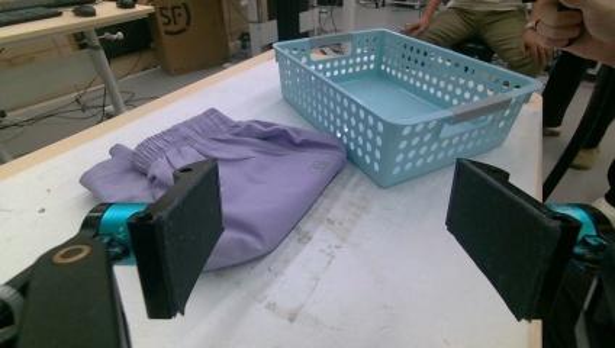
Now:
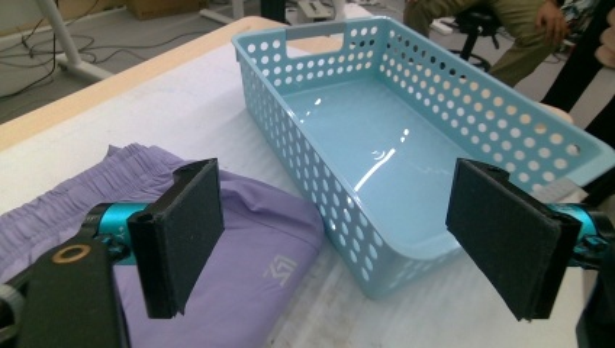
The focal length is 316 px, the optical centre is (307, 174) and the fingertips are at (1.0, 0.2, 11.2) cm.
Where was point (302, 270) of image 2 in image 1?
[333, 168]
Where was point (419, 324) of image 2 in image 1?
[417, 199]
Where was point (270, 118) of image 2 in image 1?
[303, 92]
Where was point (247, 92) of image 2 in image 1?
[284, 82]
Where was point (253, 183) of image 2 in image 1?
[295, 128]
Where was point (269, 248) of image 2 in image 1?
[308, 160]
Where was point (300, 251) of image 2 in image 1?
[331, 159]
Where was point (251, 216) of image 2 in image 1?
[294, 147]
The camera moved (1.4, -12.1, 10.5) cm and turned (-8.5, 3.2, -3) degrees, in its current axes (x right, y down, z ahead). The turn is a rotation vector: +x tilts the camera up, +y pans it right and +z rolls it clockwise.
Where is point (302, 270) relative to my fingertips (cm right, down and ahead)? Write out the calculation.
In image 1: (333, 168)
Lens distortion: small
Corrected for the turn = (333, 168) rotated by (8.5, -3.2, 3) degrees = (317, 122)
Parallax in y = 122 - 270 = -148 px
Pixels from centre = 122 - 174 = -52 px
Depth = (focal length * move down - pixels from centre * move ahead) / parallax = (316 * (-12.1) - (-52) * 10.5) / (-148) = (-3823.6 - (-546)) / (-148) = -3277.6 / (-148) = 22.1 cm
Right of the camera = (x - centre x) * depth / focal length = (302 - 307) * 22.1 / 316 = -0.3 cm
Down from the camera = (y - centre y) * depth / focal length = (270 - 174) * 22.1 / 316 = 6.7 cm
From the fingertips = (right, down, depth) - fingertips = (-0.3, 6.7, 22.1) - (1.0, 0.2, 11.2) = (-1.3, 6.5, 10.9) cm
Between the fingers? no
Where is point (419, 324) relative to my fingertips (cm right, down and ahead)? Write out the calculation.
In image 1: (417, 199)
Lens distortion: small
Corrected for the turn = (417, 199) rotated by (8.5, -3.2, 3) degrees = (397, 157)
Parallax in y = 157 - 324 = -167 px
Pixels from centre = 157 - 174 = -17 px
Depth = (focal length * move down - pixels from centre * move ahead) / parallax = (316 * (-12.1) - (-17) * 10.5) / (-167) = (-3823.6 - (-178.5)) / (-167) = -3645.1 / (-167) = 21.8 cm
Right of the camera = (x - centre x) * depth / focal length = (419 - 307) * 21.8 / 316 = 7.7 cm
Down from the camera = (y - centre y) * depth / focal length = (324 - 174) * 21.8 / 316 = 10.3 cm
From the fingertips = (right, down, depth) - fingertips = (7.7, 10.3, 21.8) - (1.0, 0.2, 11.2) = (6.7, 10.1, 10.6) cm
Between the fingers? no
